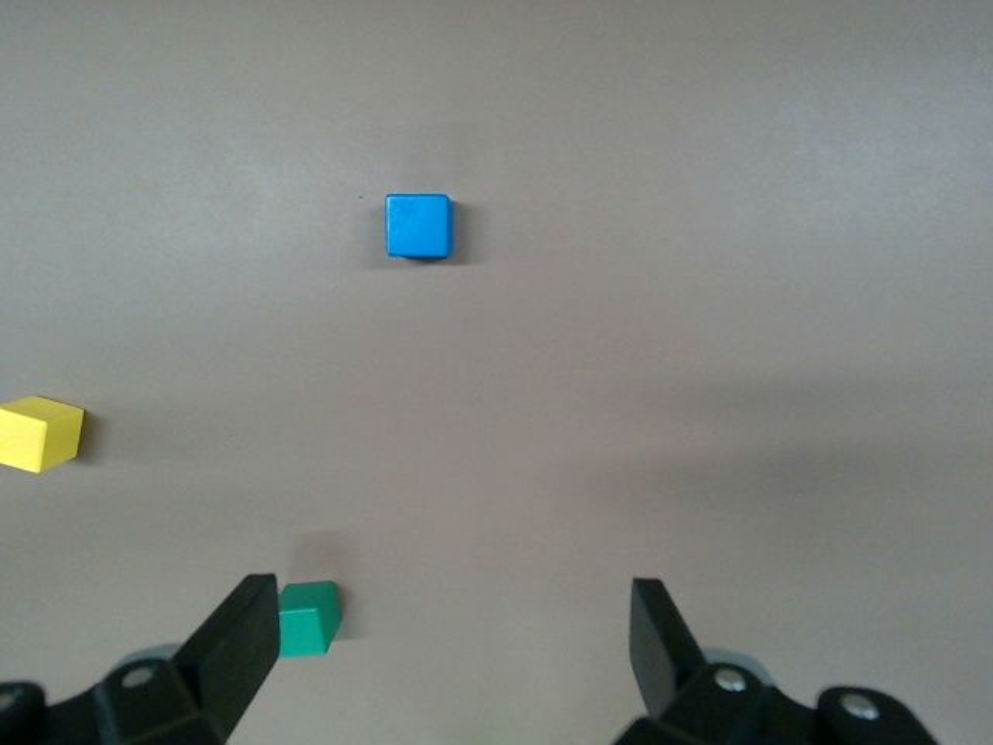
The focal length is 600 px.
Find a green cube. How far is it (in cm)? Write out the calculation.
Position in the image: (307, 618)
Edge pixels: (310, 582), (310, 655)
Size in the image = 655 − 582 = 73 px
Physical size ≈ 6.6 cm
Distance from the camera = focal length × physical size / size in the image = 600 × 6.6 / 73 = 54.2 cm
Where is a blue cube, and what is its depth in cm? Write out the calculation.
Position in the image: (418, 225)
Edge pixels: (385, 226), (453, 226)
Size in the image = 453 − 385 = 68 px
Physical size ≈ 5.4 cm
Distance from the camera = focal length × physical size / size in the image = 600 × 5.4 / 68 = 47.6 cm
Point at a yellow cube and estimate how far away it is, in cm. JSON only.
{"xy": [39, 433], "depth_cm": 51.6}
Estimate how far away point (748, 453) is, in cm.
56.3
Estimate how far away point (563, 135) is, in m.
0.515
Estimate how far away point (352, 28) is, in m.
0.502
